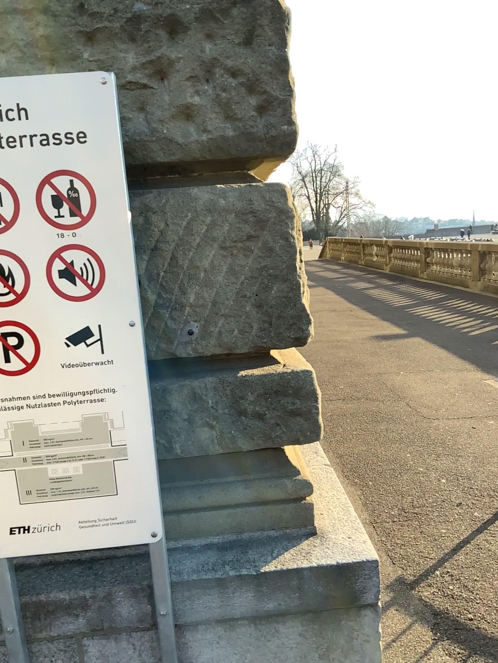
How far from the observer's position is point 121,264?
124cm

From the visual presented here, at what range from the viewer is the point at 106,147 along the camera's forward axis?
1.20 meters

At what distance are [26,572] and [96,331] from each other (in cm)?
64

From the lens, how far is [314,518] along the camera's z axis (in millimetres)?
1685

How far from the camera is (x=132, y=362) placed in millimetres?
1284

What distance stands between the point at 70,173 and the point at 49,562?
3.06ft

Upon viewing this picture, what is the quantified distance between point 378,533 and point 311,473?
134 centimetres

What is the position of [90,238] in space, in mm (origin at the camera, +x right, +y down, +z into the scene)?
(-350, -192, 1229)

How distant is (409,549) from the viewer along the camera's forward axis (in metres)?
2.74

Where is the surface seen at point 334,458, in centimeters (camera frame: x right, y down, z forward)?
(59, 92, 377)

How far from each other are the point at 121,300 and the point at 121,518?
1.79 feet

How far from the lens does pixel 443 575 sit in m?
2.53

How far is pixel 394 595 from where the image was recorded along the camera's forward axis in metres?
2.40

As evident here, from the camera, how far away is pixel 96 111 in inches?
47.9

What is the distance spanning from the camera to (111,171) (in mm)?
1203

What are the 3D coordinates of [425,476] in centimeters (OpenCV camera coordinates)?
(113, 97, 351)
